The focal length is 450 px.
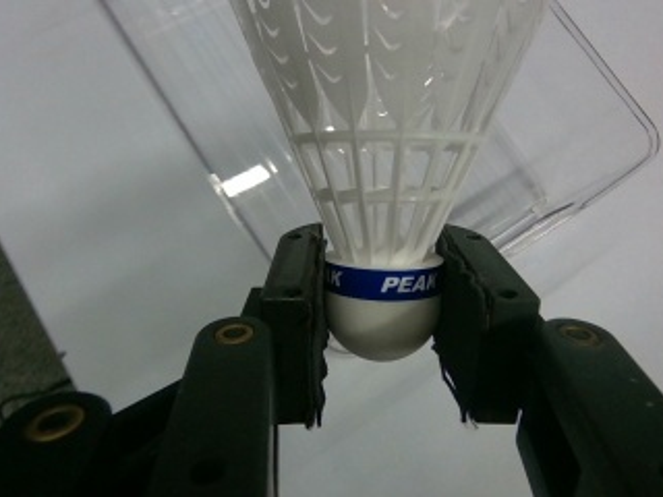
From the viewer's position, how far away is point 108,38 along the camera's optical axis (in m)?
0.241

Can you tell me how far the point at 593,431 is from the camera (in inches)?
2.00

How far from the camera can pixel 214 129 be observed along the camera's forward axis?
23.6 centimetres

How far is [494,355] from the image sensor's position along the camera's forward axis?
72 millimetres

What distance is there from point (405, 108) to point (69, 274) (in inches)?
8.24

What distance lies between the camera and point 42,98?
232 millimetres

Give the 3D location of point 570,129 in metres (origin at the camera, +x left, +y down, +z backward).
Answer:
(-0.139, -0.069, -0.258)

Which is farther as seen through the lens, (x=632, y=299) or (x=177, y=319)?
(x=632, y=299)

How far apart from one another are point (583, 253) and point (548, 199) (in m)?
0.035

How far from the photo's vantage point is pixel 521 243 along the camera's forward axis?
0.241 m

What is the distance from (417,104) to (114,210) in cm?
20.2

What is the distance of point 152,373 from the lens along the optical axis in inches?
8.37

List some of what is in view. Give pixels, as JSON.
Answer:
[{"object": "white shuttlecock", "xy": [386, 208]}]

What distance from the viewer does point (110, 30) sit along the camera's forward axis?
24.2cm

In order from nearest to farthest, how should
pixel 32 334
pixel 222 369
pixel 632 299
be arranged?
1. pixel 222 369
2. pixel 632 299
3. pixel 32 334

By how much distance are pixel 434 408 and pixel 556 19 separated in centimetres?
24.2

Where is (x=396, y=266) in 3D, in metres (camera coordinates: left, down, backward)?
(-0.011, 0.003, -0.077)

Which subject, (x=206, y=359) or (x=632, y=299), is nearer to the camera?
(x=206, y=359)
